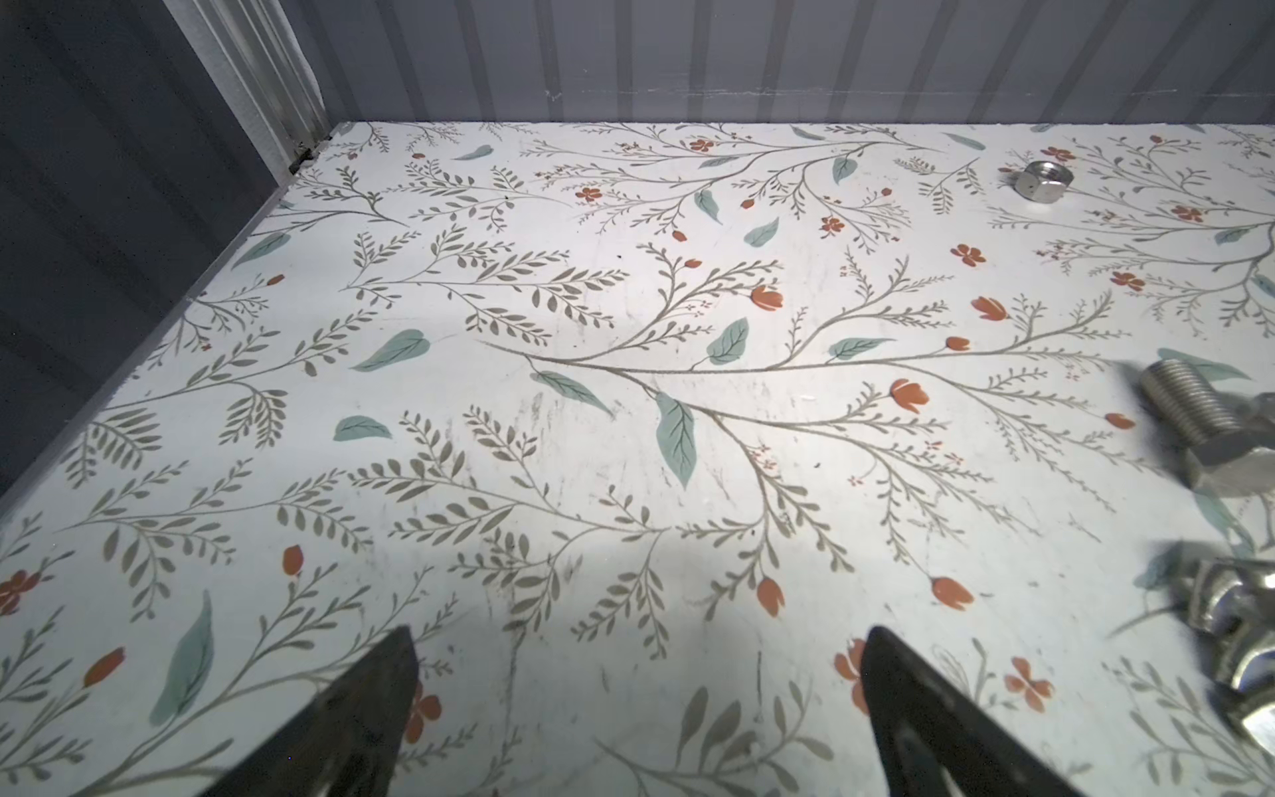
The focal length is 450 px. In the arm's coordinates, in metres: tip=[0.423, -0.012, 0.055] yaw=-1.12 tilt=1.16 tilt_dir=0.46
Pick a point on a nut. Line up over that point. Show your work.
Nut: at (1042, 180)
Going straight down, the gripper lands at: (638, 693)
Offset right in the image ≈ 0.240 m
Offset up in the image ≈ 0.235 m
Image right, in the arm's axes = (cos(yaw), sin(yaw)) = (cos(-1.12), sin(-1.12)) = (0.436, -0.900)
Image up, in the arm's axes = (-sin(yaw), cos(yaw)) = (0.900, 0.436)
Move = offset right · image right + offset up · image up = 0.240 · (0.436, -0.900) + 0.235 · (0.900, 0.436) = (0.316, -0.114) m
Goal = tip + move = (0.423, -0.012) + (0.316, -0.114) = (0.739, -0.126) m
Length of the move = √(0.316² + (-0.114)²) = 0.336 m
Lined up to begin with (within 0.02 m)? 0.336 ≥ 0.02, so no
